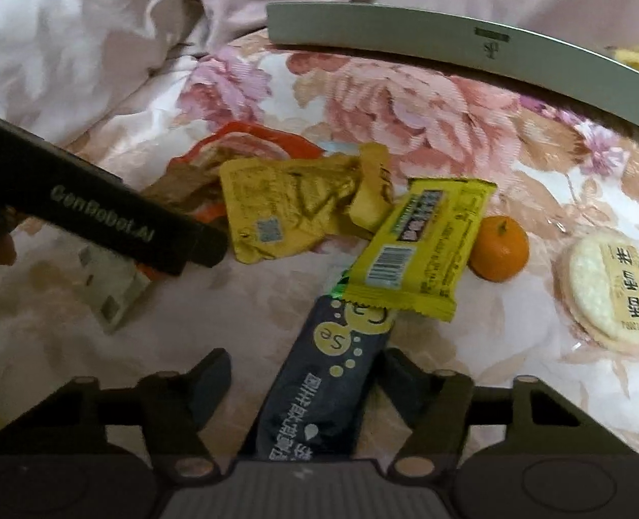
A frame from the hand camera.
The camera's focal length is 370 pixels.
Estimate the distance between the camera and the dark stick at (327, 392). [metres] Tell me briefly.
Looks like 0.120 m.

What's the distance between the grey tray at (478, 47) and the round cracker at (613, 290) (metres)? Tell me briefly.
About 0.173 m.

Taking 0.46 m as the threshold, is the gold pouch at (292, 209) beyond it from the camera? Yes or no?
no

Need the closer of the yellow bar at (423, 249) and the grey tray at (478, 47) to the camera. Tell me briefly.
The yellow bar, by the look of it.

